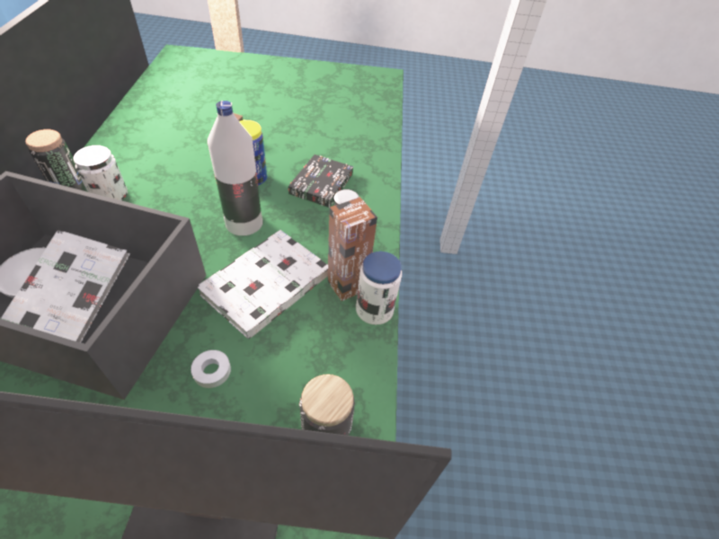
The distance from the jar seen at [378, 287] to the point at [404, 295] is 135cm.
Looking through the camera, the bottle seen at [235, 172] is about 93cm away.
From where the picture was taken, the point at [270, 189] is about 118cm away.
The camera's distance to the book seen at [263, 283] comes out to 94cm.
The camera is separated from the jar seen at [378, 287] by 83cm.
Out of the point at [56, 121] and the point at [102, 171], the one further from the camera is the point at [56, 121].
